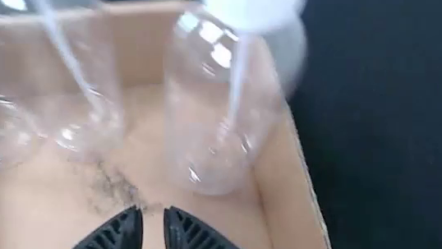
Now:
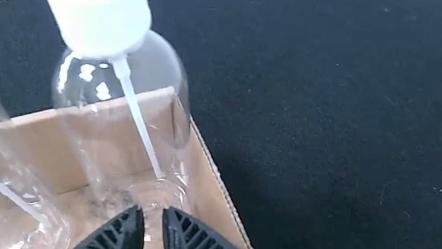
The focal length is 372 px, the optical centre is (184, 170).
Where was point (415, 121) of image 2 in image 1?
out of view
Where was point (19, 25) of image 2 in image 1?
out of view
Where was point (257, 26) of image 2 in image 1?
out of view
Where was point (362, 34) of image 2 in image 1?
out of view
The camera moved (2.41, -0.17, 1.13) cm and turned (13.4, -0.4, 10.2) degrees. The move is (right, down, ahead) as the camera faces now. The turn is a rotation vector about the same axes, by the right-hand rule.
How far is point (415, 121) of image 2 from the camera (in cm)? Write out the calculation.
Match in image 1: out of view, so can't triangulate
Depth ≈ 19.9 cm
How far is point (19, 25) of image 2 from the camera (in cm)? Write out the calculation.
Match in image 1: out of view, so can't triangulate
Depth ≈ 25.9 cm
